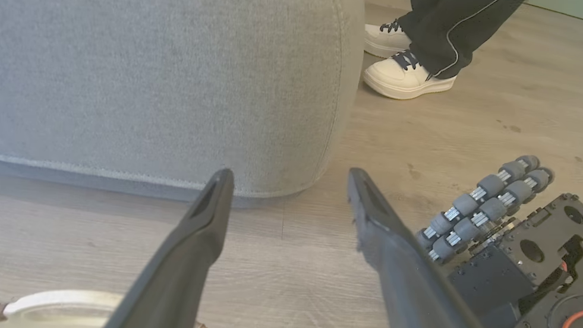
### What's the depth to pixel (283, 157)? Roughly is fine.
It's roughly 0.30 m from the lens.

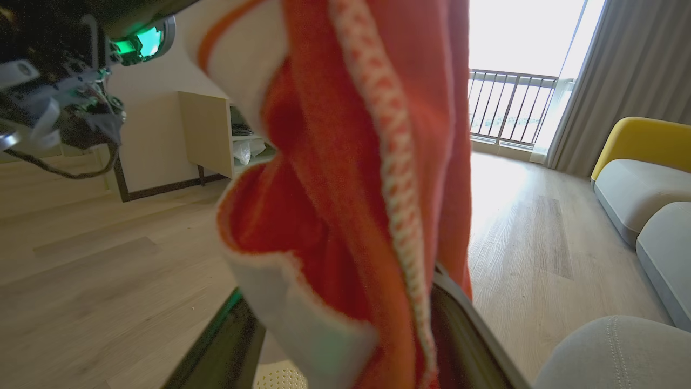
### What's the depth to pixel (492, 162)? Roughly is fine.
It's roughly 2.69 m from the lens.

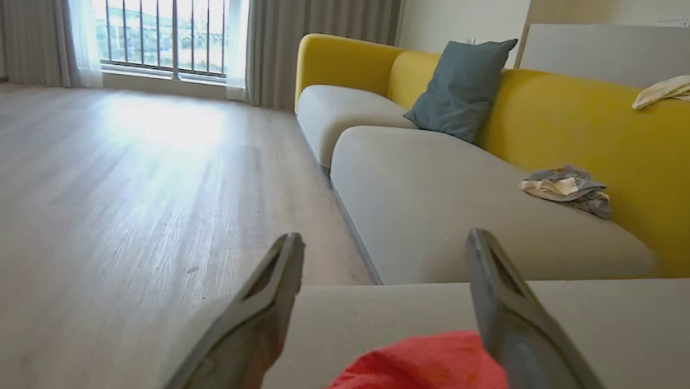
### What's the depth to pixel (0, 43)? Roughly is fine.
It's roughly 2.65 m from the lens.

